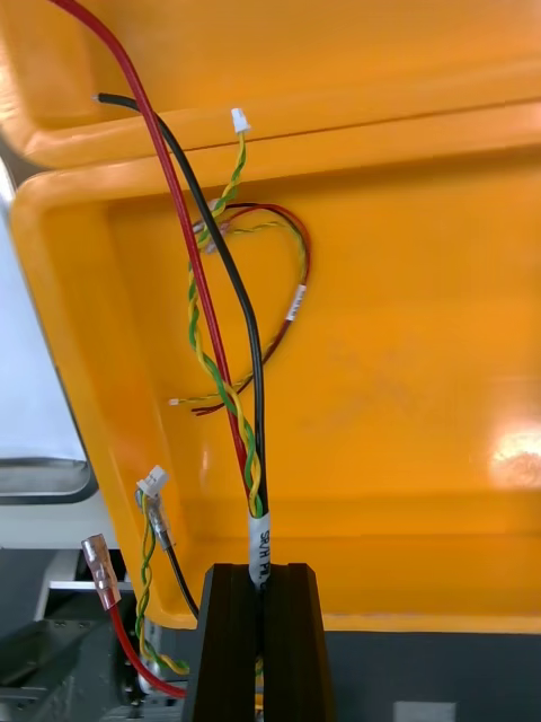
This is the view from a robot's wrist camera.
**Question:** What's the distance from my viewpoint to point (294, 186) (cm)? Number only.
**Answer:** 24.8

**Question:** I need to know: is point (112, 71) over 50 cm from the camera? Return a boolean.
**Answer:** false

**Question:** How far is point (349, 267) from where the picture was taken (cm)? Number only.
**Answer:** 26.4

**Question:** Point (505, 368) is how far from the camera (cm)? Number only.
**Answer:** 28.1

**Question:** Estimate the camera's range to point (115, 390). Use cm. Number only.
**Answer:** 26.3

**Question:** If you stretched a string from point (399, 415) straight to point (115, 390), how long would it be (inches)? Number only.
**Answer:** 7.3

